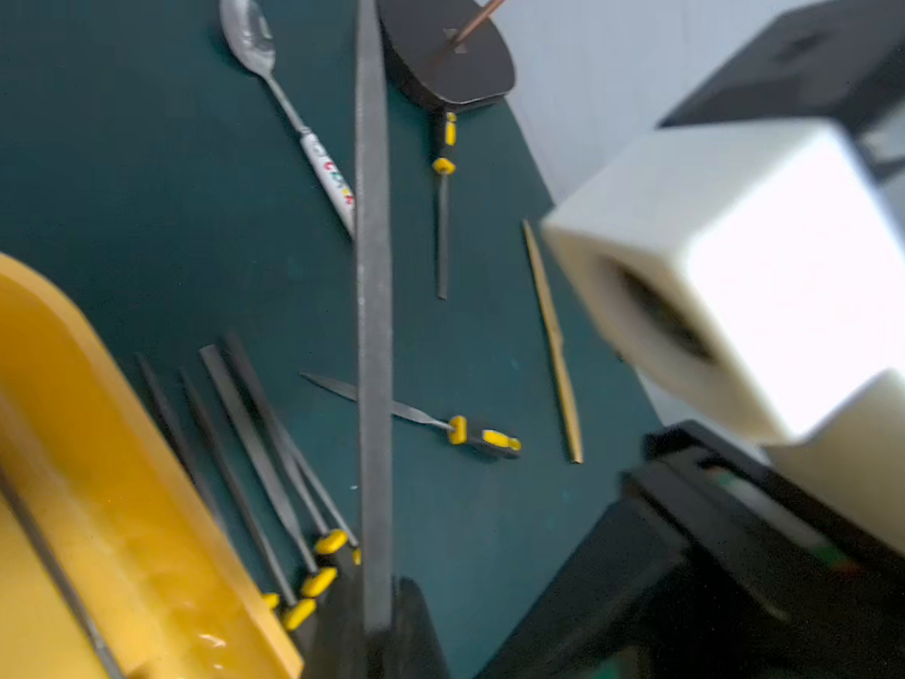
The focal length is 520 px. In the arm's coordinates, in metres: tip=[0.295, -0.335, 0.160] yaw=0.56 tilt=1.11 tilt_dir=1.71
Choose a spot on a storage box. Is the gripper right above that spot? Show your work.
Storage box: at (8, 271)
Spot straight below the gripper: (140, 614)
Gap right in the image ≈ -0.072 m
Gap up in the image ≈ 0.083 m
Image right, in the arm's axes = (cos(yaw), sin(yaw)) = (cos(0.56), sin(0.56)) = (0.847, 0.531)
Image up, in the arm's axes = (-sin(yaw), cos(yaw)) = (-0.531, 0.847)
Move = gap right × image right + gap up × image up = -0.072 × (0.847, 0.531) + 0.083 × (-0.531, 0.847) = (-0.105, 0.032) m
New position = tip + move = (0.295, -0.335) + (-0.105, 0.032) = (0.190, -0.303) m
Distance to move = √((-0.105)² + 0.032²) = 0.110 m
Lined up (within 0.02 m)? 0.110 ≥ 0.02, so no
